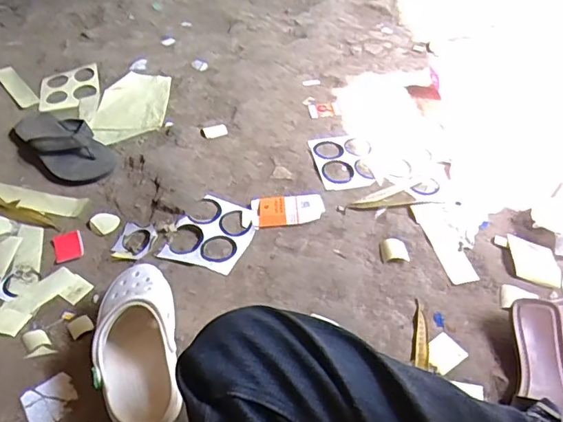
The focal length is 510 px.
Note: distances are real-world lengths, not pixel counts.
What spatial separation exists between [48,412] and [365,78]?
0.896 metres

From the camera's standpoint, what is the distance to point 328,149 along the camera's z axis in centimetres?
95.9

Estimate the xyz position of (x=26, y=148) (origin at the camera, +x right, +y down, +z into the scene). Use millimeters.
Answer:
(-502, -123, 1003)

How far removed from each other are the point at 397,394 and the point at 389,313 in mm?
323

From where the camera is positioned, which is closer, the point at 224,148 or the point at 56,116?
the point at 224,148

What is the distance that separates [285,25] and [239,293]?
85.3cm

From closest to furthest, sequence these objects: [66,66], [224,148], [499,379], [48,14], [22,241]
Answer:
[499,379], [22,241], [224,148], [66,66], [48,14]

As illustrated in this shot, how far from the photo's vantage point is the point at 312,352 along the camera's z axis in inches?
16.45

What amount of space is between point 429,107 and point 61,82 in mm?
839

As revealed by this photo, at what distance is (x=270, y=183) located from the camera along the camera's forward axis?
2.991ft

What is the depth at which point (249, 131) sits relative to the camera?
3.274 feet

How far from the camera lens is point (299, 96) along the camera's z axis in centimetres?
108.2

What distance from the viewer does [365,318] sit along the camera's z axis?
705 millimetres

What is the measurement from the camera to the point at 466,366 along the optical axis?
2.170 ft

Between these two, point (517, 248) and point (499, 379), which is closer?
point (499, 379)

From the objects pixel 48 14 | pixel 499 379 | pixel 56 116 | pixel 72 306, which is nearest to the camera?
pixel 499 379

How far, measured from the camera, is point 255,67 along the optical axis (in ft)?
3.813

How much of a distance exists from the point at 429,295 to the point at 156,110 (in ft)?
2.232

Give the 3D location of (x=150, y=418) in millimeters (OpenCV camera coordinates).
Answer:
(-150, 237, 581)

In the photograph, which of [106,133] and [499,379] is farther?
[106,133]

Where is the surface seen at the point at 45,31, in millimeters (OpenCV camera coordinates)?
(-634, -481, 1366)

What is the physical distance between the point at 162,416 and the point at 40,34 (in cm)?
115.8

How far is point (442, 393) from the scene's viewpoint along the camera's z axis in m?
0.404
